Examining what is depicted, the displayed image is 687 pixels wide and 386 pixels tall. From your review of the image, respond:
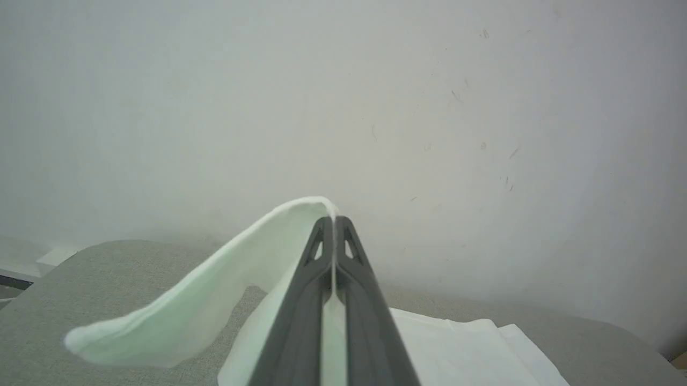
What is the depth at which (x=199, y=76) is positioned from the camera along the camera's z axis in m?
0.449

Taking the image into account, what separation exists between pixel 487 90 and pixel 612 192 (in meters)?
0.386

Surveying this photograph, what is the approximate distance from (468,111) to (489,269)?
15.38 inches

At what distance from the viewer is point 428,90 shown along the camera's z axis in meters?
0.468

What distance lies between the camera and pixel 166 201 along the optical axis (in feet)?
1.801

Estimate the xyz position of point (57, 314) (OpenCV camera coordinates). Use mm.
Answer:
(-331, 127, 287)

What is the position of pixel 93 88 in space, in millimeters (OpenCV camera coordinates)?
(-445, -209, 450)

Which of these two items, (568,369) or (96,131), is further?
(96,131)

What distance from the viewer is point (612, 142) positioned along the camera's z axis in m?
0.505

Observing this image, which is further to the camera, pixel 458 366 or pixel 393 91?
pixel 393 91

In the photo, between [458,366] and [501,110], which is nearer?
[458,366]

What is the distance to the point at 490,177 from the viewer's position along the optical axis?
538 millimetres

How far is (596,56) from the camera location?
440 millimetres

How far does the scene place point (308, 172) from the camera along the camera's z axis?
0.530m

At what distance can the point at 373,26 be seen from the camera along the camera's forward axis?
425 millimetres

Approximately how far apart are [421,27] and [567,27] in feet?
0.831

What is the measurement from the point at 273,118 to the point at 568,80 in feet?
1.779
